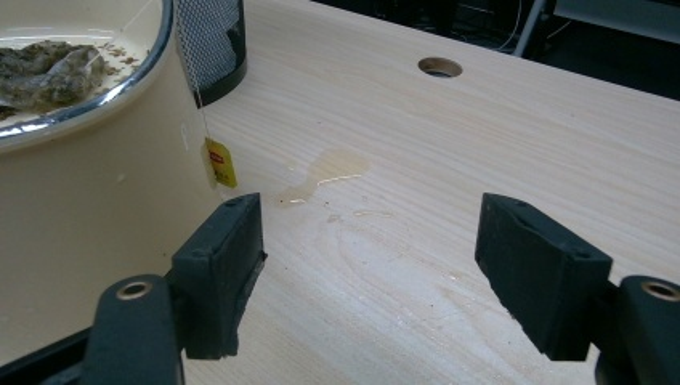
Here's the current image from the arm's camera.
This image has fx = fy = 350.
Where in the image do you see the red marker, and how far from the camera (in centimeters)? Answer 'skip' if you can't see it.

skip

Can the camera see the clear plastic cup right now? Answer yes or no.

No

